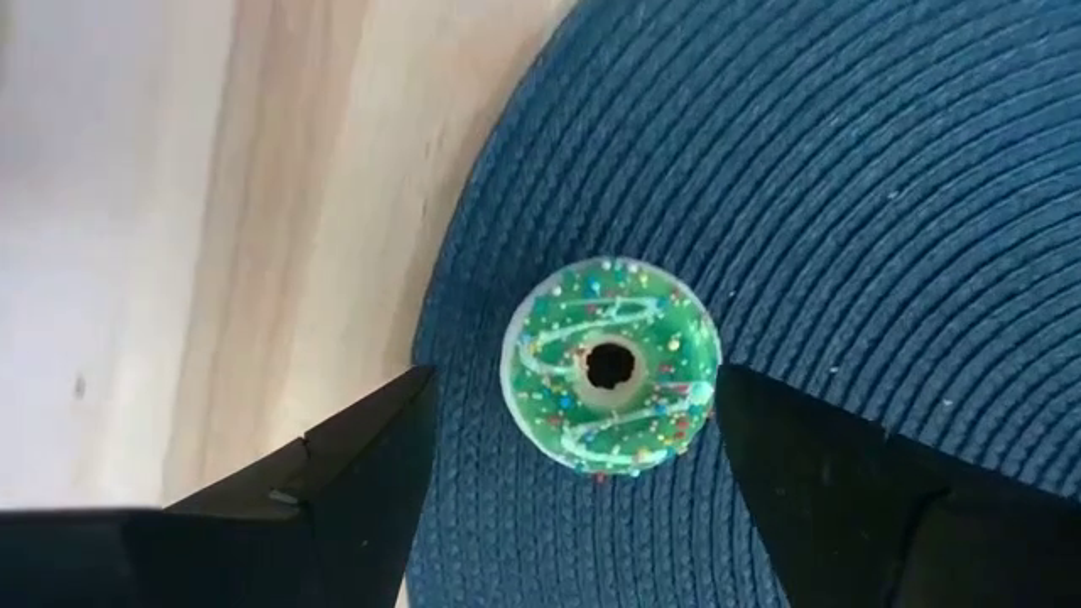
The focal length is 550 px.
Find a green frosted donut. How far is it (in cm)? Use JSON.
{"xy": [610, 362], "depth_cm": 12.5}
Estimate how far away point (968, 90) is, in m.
0.127
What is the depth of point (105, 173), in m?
0.141
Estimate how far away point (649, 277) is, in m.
0.121
